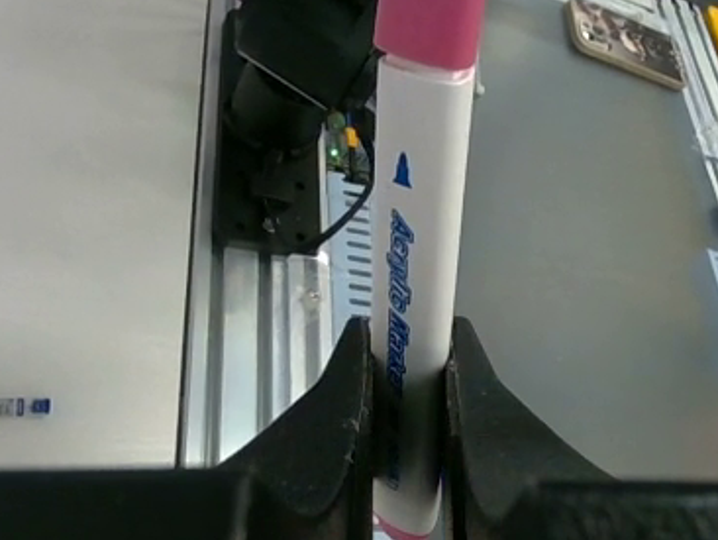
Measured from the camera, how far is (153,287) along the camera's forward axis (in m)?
0.46

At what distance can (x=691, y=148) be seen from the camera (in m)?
0.76

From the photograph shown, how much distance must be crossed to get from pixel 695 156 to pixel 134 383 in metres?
0.60

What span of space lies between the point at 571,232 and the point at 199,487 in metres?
0.62

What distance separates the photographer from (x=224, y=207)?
0.49m

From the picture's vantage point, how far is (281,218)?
0.51 m

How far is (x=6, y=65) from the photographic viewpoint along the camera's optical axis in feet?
1.60

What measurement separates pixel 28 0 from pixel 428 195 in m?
0.51

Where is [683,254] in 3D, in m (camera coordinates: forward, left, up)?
(0.680, -0.296, 0.014)

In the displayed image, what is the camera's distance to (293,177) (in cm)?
52.4

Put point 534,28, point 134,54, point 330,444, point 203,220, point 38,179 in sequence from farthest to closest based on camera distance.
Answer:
point 534,28
point 134,54
point 203,220
point 38,179
point 330,444

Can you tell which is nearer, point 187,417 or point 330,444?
point 330,444

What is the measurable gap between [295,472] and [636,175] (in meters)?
0.69

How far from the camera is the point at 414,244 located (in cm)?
10.4

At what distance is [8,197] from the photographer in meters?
0.45

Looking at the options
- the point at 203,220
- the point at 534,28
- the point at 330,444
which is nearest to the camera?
the point at 330,444

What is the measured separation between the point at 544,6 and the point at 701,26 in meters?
0.26

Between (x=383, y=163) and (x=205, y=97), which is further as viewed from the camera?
(x=205, y=97)

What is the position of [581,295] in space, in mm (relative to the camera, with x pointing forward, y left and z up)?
(604, -178, -20)

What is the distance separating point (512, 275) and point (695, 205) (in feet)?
0.85

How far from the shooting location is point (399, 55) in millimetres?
89

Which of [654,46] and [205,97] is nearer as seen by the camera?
[205,97]

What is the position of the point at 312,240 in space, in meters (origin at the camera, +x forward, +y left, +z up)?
(0.508, 0.029, 0.020)
